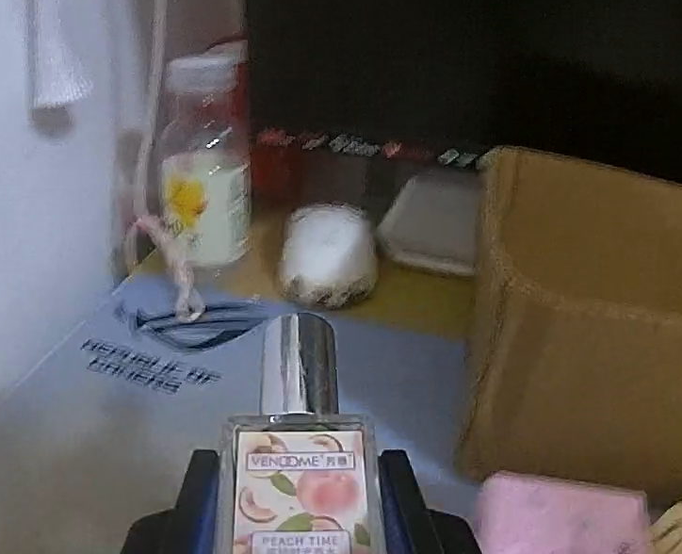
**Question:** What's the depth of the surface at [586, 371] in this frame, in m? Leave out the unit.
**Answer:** 0.199

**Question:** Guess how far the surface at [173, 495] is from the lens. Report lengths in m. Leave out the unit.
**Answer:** 0.233

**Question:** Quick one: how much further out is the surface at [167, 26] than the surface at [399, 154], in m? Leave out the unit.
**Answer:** 0.102

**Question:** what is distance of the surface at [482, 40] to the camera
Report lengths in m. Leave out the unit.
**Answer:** 0.295

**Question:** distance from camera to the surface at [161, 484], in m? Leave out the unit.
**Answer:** 0.237

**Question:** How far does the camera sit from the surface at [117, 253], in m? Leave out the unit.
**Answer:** 0.430

